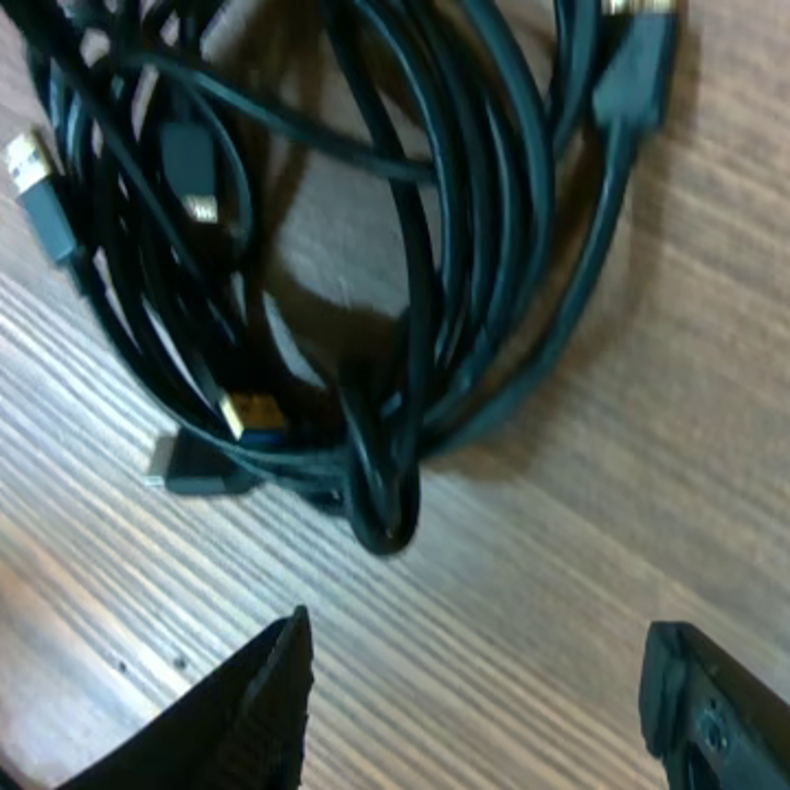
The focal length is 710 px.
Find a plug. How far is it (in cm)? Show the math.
Location: (194, 470)
Endpoints: (154, 452), (254, 486)
Span in the image = sqrt((254 - 154)**2 + (486 - 452)**2) = 106 px
True span ~ 2.9 cm
Distance = focal length * true span / span in the image = 710 * 2.9 / 106 = 19.4 cm
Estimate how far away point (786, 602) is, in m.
0.155
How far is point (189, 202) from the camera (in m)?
0.180
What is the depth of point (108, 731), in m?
0.276
